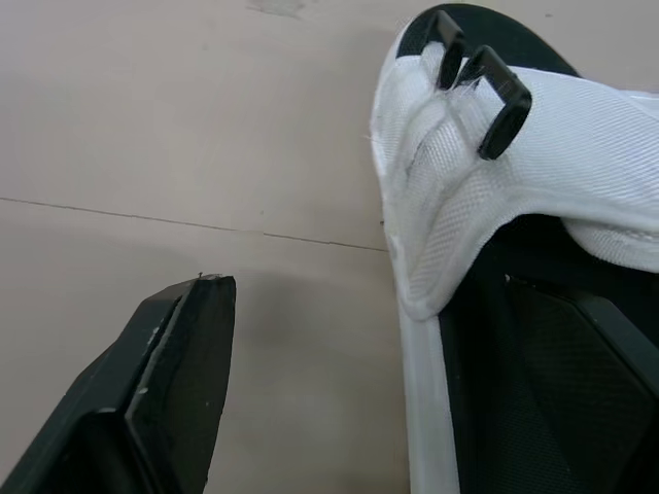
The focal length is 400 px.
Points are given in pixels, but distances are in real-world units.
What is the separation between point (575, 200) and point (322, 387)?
0.240ft

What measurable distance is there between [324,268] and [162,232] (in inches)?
1.94

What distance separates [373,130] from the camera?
0.13m

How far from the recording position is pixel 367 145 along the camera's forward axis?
0.476 feet

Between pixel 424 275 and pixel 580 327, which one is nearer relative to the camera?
pixel 580 327

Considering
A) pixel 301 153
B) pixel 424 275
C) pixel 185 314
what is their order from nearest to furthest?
pixel 185 314
pixel 424 275
pixel 301 153

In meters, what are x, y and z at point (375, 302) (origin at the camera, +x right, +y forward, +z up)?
(0.013, 0.118, -0.016)

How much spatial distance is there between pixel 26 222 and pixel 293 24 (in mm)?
128

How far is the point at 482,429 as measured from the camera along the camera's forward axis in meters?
0.09

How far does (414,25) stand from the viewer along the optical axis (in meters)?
0.13

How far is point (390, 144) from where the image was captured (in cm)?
12.0

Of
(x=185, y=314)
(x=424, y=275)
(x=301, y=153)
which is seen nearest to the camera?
(x=185, y=314)

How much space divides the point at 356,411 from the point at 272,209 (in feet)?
0.21

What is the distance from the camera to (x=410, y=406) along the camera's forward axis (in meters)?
0.10

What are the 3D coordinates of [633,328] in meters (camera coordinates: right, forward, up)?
(0.050, 0.066, -0.013)

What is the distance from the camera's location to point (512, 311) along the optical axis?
0.09 metres

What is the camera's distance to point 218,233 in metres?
0.12

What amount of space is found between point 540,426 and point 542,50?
13.4 cm

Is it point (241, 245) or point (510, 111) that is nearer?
point (510, 111)

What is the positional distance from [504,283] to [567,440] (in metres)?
0.03

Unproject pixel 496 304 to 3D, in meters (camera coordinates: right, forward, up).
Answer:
(0.038, 0.092, -0.013)

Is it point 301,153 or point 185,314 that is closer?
point 185,314

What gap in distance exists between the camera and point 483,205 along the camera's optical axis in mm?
89
